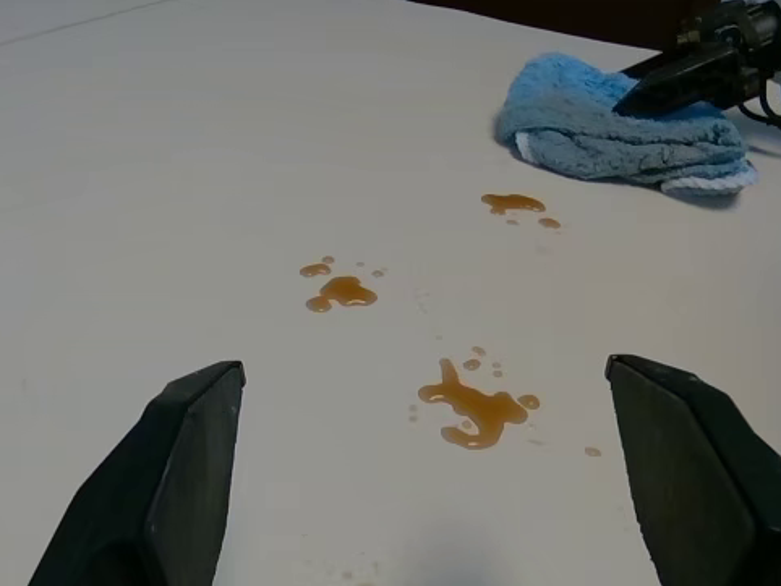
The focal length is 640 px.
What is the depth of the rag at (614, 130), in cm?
42.0
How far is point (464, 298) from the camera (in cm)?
29.8
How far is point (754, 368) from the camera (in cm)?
28.1
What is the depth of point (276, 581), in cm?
17.7
